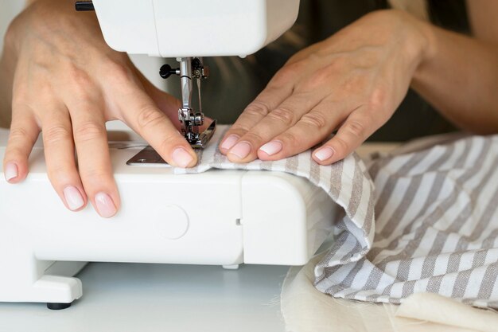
Question: Tell me if the round button on machine would slide into a 0.01 metres opening without touching the sides. Yes or no?
Answer: no

